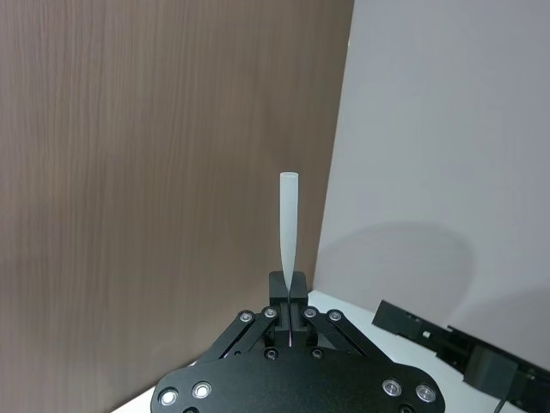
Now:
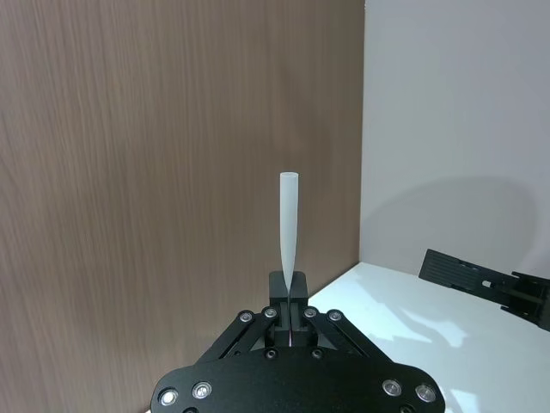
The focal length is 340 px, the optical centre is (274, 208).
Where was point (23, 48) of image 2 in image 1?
[24, 55]
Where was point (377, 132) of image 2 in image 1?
[344, 171]
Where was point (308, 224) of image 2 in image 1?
[270, 250]
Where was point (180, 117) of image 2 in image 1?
[165, 137]
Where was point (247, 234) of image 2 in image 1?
[212, 255]
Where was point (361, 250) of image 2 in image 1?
[316, 279]
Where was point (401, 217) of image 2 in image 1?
[357, 253]
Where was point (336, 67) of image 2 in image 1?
[315, 107]
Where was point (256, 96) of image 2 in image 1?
[239, 126]
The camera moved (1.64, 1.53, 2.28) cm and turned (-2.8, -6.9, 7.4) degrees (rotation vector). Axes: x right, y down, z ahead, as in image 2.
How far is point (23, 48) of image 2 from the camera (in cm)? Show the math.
Match in image 1: (24, 55)
Lens distortion: small
Without the rotation = (24, 55) rotated by (2.8, 6.9, -7.4) degrees = (61, 77)
Shift in x = 61 - 23 = 38 px
Pixels from centre = 61 - 274 = -213 px
Depth = (focal length * move right - pixels from centre * move ahead) / shift = (340 * 1.64 - (-213) * 2.28) / 38 = (557.6 - (-485.64)) / 38 = 1043.24 / 38 = 27.5 cm
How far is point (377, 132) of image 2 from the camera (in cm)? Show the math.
Match in image 1: (344, 171)
Lens distortion: small
Without the rotation = (344, 171) rotated by (2.8, 6.9, -7.4) degrees = (382, 141)
Shift in y = 141 - 132 = 9 px, too small to triangulate
Estimated depth: about 74.2 cm
